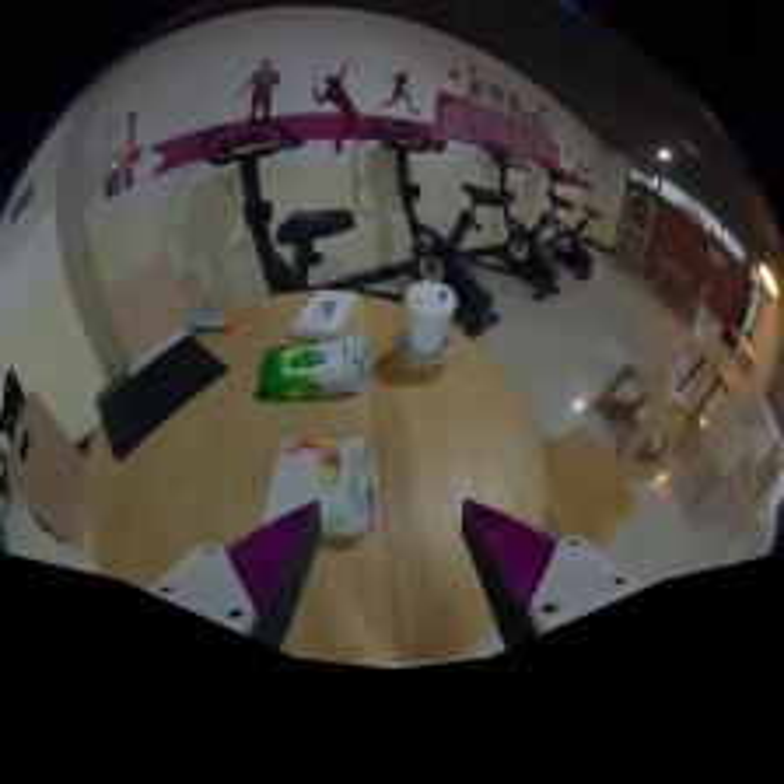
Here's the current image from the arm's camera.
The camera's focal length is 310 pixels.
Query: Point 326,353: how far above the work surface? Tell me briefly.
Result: Its height is 4.3 cm.
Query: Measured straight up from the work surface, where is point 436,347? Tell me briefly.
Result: It's 5.3 cm up.
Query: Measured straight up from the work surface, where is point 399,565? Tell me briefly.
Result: It's 0.0 cm up.
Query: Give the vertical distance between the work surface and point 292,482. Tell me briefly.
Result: Its height is 4.9 cm.
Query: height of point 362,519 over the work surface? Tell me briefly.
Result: Its height is 3.2 cm.
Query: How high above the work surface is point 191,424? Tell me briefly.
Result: It's 0.0 cm up.
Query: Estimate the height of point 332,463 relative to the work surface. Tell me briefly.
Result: Its height is 5.4 cm.
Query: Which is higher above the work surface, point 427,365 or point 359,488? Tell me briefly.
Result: It's point 359,488.
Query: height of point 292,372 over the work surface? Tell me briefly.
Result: Its height is 3.8 cm.
